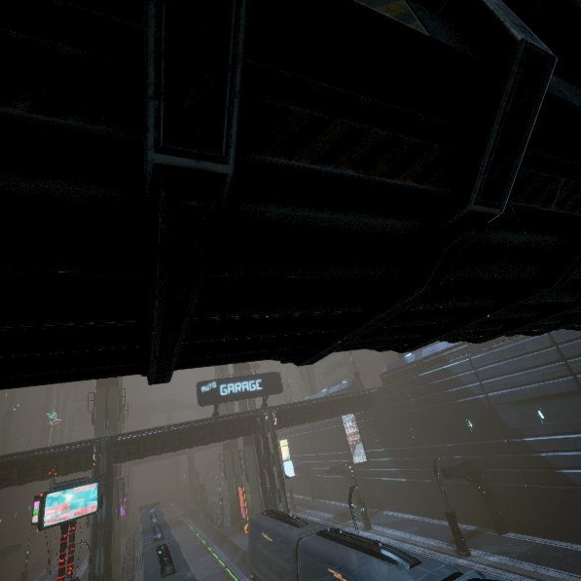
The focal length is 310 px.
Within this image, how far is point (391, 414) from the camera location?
109ft

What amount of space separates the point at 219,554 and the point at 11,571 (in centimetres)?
3139

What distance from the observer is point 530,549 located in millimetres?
20033

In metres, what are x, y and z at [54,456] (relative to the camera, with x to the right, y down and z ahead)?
(-17.16, 12.16, 22.33)

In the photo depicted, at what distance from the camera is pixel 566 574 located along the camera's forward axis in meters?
16.8

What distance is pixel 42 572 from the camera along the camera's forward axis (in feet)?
119

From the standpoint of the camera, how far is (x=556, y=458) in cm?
2028

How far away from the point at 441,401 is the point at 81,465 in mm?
29337

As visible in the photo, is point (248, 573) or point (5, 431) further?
point (5, 431)

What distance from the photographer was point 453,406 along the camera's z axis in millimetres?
26666

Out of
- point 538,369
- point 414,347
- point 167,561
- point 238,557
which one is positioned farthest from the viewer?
point 238,557

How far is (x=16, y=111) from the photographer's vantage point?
744 millimetres

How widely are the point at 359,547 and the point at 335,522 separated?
1056 inches

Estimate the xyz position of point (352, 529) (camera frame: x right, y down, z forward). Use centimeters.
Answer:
(599, 2321, 3042)

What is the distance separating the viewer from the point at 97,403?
33264 mm

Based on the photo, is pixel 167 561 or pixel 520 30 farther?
pixel 167 561

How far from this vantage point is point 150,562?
63.1 ft

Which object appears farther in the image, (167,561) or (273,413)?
(273,413)

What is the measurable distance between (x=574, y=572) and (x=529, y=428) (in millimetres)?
7433

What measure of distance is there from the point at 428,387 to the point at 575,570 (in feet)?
44.3

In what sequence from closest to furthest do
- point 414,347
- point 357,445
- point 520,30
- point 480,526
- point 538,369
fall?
point 520,30 → point 414,347 → point 538,369 → point 480,526 → point 357,445

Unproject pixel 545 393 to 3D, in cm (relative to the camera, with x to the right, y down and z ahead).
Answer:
(1658, 675, 2073)

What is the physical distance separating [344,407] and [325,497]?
21.0 meters
